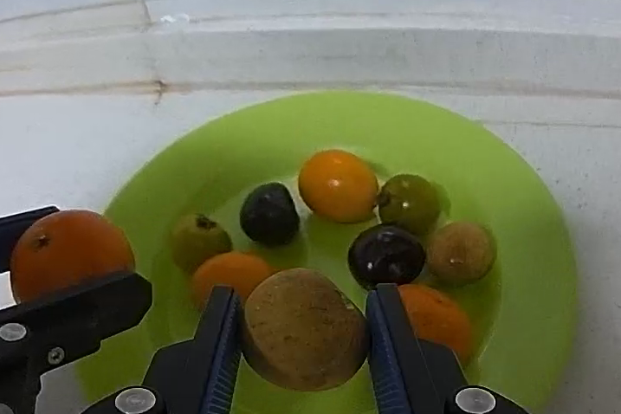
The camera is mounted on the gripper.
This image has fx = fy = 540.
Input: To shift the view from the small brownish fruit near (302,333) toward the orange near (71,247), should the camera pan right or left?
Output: Left
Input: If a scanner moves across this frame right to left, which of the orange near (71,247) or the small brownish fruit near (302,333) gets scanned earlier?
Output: The small brownish fruit
